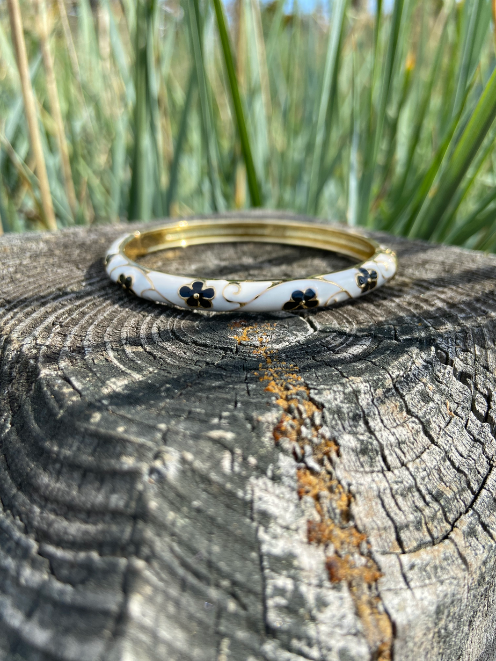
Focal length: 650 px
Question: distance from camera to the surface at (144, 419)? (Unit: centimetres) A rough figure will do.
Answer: approx. 9cm

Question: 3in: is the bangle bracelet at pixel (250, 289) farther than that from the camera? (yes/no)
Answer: yes

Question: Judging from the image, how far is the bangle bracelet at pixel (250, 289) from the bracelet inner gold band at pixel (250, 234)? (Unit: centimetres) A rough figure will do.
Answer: approx. 6cm

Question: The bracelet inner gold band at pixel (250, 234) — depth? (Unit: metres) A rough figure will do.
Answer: approx. 0.17m

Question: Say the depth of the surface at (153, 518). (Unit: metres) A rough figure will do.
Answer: approx. 0.09m

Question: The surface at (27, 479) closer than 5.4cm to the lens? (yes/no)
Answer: no

